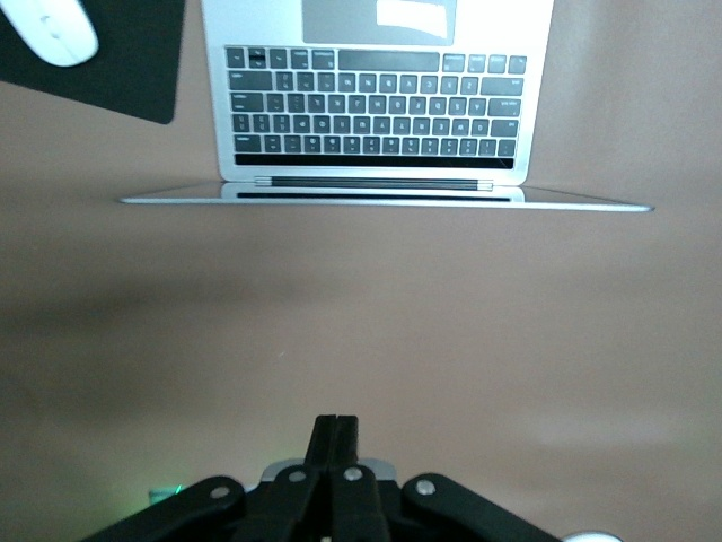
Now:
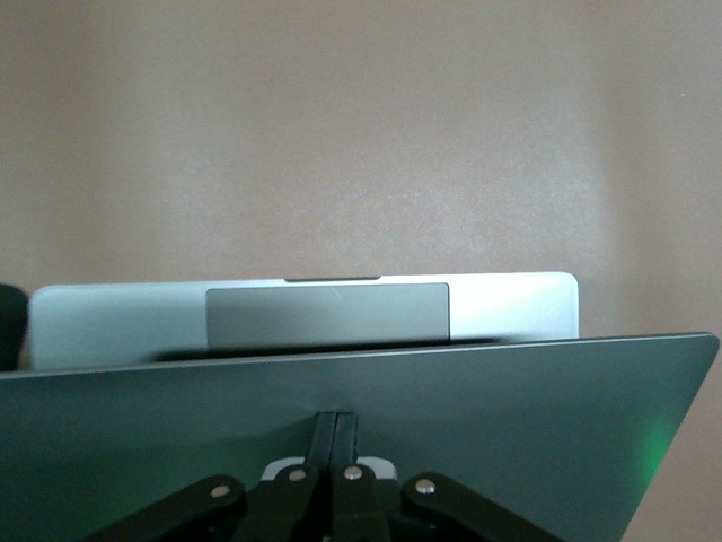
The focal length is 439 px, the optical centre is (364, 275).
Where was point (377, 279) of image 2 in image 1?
out of view
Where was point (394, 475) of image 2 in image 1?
on the gripper
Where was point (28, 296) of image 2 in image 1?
out of view
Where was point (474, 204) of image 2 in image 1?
out of view
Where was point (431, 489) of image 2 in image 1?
on the gripper
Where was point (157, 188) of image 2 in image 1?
out of view
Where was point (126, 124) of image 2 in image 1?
out of view
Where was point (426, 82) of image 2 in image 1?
out of view
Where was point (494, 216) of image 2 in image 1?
out of view
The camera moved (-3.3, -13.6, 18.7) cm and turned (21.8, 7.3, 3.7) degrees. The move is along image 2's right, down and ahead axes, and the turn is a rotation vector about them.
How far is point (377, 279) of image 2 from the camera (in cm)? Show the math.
Same point in image 1: out of view, so can't triangulate
Depth by eye ≈ 25.3 cm
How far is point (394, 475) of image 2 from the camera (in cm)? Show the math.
Same point in image 1: it moves with the camera, so can't triangulate
Depth by eye ≈ 12.7 cm
